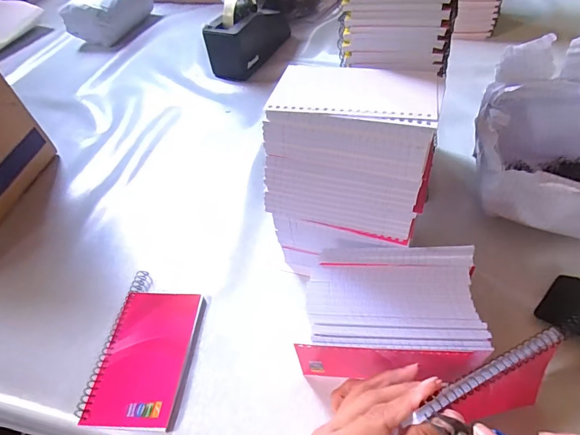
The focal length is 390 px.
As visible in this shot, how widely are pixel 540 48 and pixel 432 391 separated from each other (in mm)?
393

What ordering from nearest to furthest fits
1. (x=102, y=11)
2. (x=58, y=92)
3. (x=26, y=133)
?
(x=26, y=133) < (x=58, y=92) < (x=102, y=11)

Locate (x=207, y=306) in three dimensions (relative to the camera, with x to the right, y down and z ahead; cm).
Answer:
(-8.7, 9.4, 41.7)

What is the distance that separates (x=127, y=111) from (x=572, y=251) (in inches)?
26.61

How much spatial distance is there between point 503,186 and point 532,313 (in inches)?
5.08

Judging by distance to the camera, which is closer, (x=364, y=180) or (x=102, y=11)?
(x=364, y=180)

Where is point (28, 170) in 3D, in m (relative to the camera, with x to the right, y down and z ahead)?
(-0.375, -0.068, 0.570)

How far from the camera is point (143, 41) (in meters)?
0.854

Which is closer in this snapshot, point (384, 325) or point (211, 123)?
point (384, 325)

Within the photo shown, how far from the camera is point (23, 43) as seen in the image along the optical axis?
901 millimetres

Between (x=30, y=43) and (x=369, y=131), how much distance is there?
96.5 cm

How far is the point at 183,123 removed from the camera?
64.8 centimetres

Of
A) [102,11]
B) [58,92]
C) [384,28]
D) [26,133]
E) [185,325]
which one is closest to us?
[384,28]

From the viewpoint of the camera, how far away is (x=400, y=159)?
0.955ft

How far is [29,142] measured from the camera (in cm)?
57.4

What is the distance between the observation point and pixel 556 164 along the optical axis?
18.26 inches

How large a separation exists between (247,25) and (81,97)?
1.105 ft

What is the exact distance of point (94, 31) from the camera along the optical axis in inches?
33.23

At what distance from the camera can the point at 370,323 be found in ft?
1.006

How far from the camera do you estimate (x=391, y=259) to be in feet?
1.108

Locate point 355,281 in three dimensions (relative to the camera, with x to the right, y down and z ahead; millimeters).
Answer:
(56, 55, 330)

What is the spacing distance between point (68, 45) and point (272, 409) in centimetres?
92.1

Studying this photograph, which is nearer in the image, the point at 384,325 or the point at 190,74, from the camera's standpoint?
the point at 384,325
